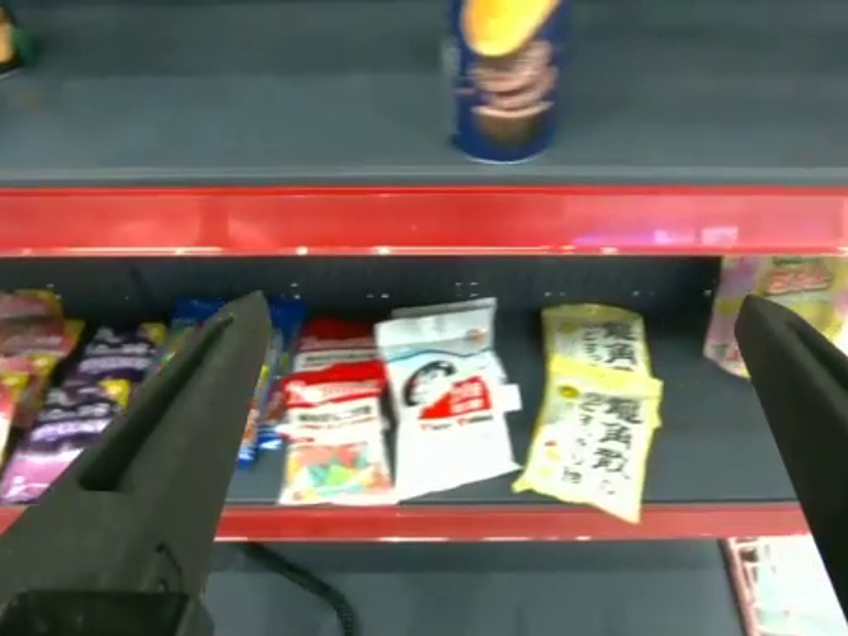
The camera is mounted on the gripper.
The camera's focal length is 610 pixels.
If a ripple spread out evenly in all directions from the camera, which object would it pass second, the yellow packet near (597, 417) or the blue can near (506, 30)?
The yellow packet
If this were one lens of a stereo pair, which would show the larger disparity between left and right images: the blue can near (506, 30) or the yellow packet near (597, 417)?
The blue can
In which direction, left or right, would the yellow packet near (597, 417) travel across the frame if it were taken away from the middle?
Right
